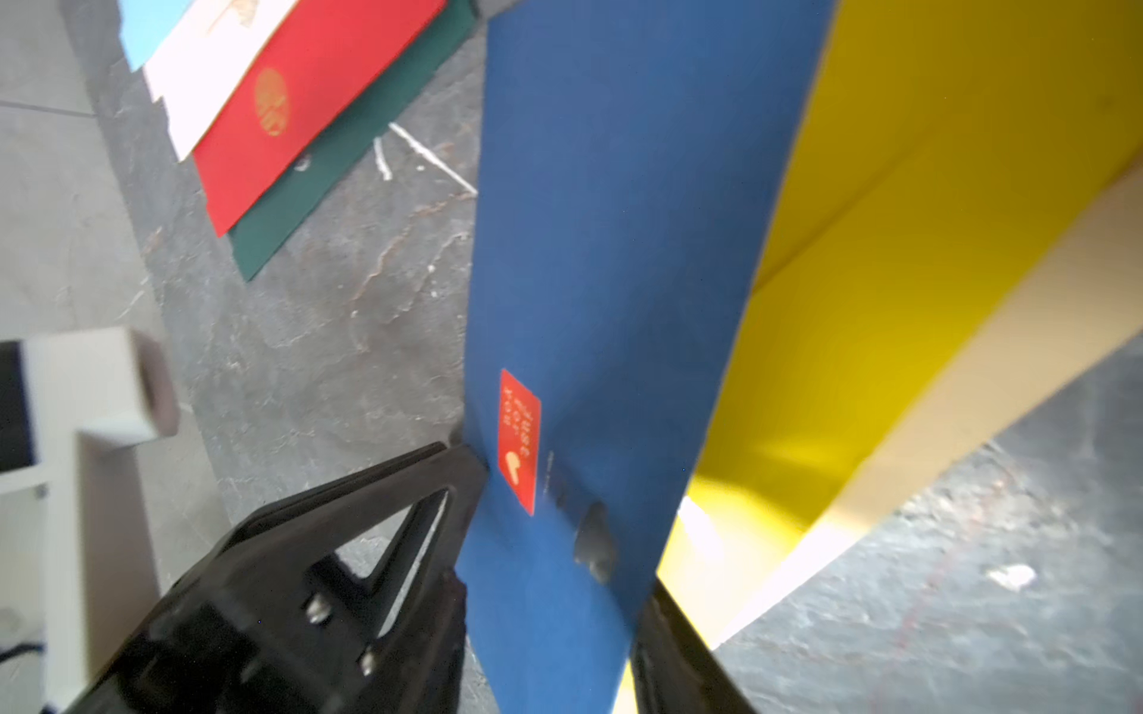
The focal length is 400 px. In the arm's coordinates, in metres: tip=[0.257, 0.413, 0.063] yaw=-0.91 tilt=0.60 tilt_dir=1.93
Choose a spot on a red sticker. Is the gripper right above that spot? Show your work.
Red sticker: pixel (518, 442)
Spot straight below the gripper: (634, 481)
Gap right in the image: about -0.043 m
Gap up in the image: about 0.005 m
Image right, in the arm's axes = (cos(yaw), sin(yaw)) = (cos(-0.91), sin(-0.91)) = (0.614, -0.790)
Image up, in the arm's axes = (-sin(yaw), cos(yaw)) = (0.790, 0.614)
Move = gap right * image right + gap up * image up = -0.043 * (0.614, -0.790) + 0.005 * (0.790, 0.614) = (-0.022, 0.037) m
Goal = tip + move = (0.257, 0.413) + (-0.022, 0.037) = (0.235, 0.450) m
Length of the move = sqrt((-0.022)^2 + 0.037^2) = 0.043 m
Lined up (within 0.02 m)? 0.043 >= 0.02, so no
